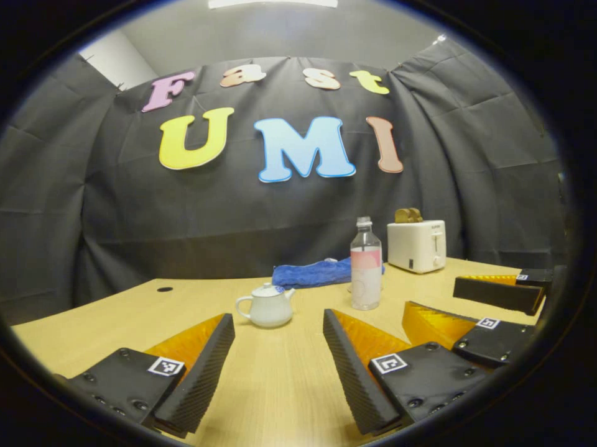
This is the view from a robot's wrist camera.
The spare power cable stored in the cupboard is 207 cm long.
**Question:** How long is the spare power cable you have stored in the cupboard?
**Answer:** 207 cm

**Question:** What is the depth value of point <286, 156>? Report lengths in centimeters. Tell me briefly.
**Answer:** Estimated at 74.1 cm.

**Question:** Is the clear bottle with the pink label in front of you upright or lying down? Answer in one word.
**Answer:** Upright

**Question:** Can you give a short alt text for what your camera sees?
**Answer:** A robot gripper's view of a teapot, a bottle, a blue cloth and a toaster on a table, with colourful letters on a black curtain behind.

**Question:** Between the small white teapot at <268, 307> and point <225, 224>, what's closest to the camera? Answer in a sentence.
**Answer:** The closer one is the small white teapot at <268, 307>.

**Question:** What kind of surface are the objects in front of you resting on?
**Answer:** They are resting on a light wood-coloured tabletop.

